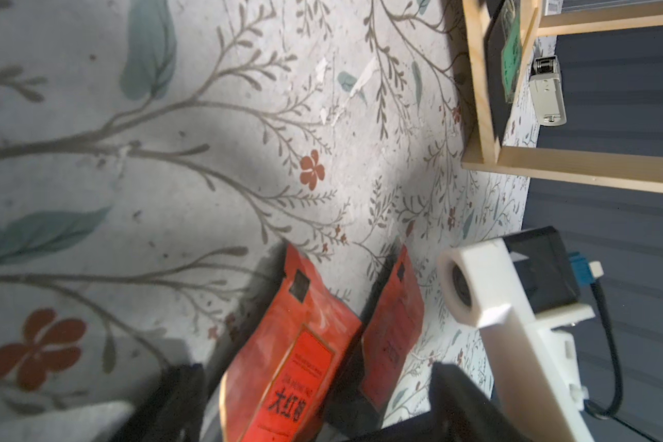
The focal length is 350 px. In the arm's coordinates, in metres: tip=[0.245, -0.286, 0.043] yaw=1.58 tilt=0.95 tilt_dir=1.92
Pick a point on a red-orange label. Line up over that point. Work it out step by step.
Red-orange label: pixel (280, 416)
Where the gripper would land: (247, 343)
Gap right in the image ~ 0.013 m
Gap up in the image ~ -0.033 m
Image right, in the arm's axes = (cos(yaw), sin(yaw)) = (cos(1.58), sin(1.58)) = (-0.009, 1.000)
Image up, in the arm's axes = (-sin(yaw), cos(yaw)) = (-1.000, -0.009)
Move = gap right * image right + gap up * image up = 0.013 * (-0.009, 1.000) + (-0.033) * (-1.000, -0.009) = (0.033, 0.013) m
New position = tip + move = (0.245, -0.286) + (0.033, 0.013) = (0.278, -0.273) m
Distance to move = sqrt(0.033**2 + 0.013**2) = 0.035 m
Already lined up (within 0.02 m)? 0.035 >= 0.02, so no
